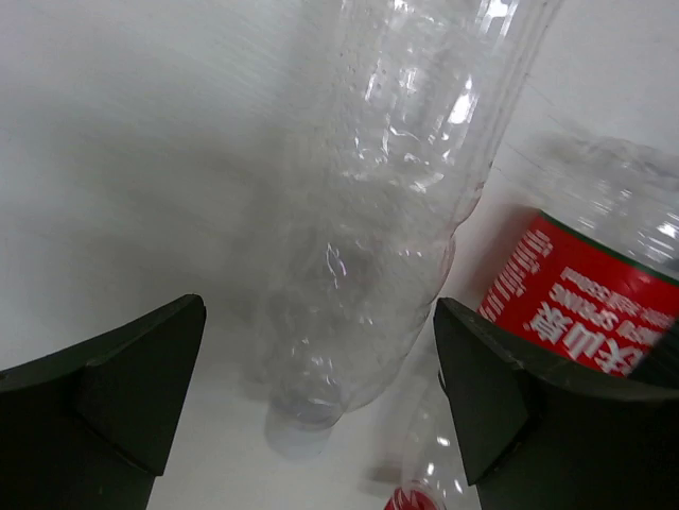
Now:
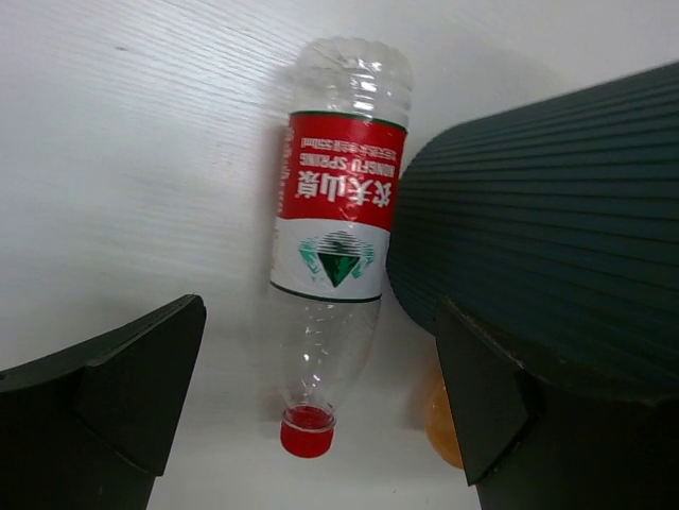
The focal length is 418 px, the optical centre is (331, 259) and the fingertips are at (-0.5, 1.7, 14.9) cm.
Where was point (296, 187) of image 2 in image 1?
[530, 317]
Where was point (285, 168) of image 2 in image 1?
[519, 282]
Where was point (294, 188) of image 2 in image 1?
[526, 316]
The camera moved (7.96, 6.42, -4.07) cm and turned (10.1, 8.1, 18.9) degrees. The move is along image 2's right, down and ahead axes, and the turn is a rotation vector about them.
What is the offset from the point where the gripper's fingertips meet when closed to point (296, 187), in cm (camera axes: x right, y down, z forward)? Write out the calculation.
Match in image 1: (530, 317)
Lens distortion: small
With the camera's turn undone = (530, 317) rotated by (-10.1, -8.1, -18.9) degrees = (486, 331)
Parallax in x = 486 − 296 = 190 px
Pixels from centre = 486 − 331 = 155 px
Depth = (focal length × move right − pixels from centre × move ahead) / parallax = (418 × 7.96 − 155 × (-4.07)) / 190 = (3327.28 − (-630.85)) / 190 = 3958.13 / 190 = 20.8 cm
Right of the camera = (x − centre x) × depth / focal length = (296 − 331) × 20.8 / 418 = -1.7 cm
Down from the camera = (y − centre y) × depth / focal length = (187 − 259) × 20.8 / 418 = -3.6 cm
Offset = (right, down, depth) − fingertips = (-1.7, -3.6, 20.8) − (-0.5, 1.7, 14.9) = (-1.2, -5.3, 5.9) cm
Between the fingers? no
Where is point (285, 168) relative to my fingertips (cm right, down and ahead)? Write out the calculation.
Match in image 1: (519, 282)
Lens distortion: small
With the camera's turn undone = (519, 282) rotated by (-10.1, -8.1, -18.9) degrees = (464, 302)
Parallax in x = 464 − 285 = 179 px
Pixels from centre = 464 − 331 = 133 px
Depth = (focal length × move right − pixels from centre × move ahead) / parallax = (418 × 7.96 − 133 × (-4.07)) / 179 = (3327.28 − (-541.31)) / 179 = 3868.59 / 179 = 21.6 cm
Right of the camera = (x − centre x) × depth / focal length = (285 − 331) × 21.6 / 418 = -2.4 cm
Down from the camera = (y − centre y) × depth / focal length = (168 − 259) × 21.6 / 418 = -4.7 cm
Offset = (right, down, depth) − fingertips = (-2.4, -4.7, 21.6) − (-0.5, 1.7, 14.9) = (-1.9, -6.4, 6.7) cm
Between the fingers? no
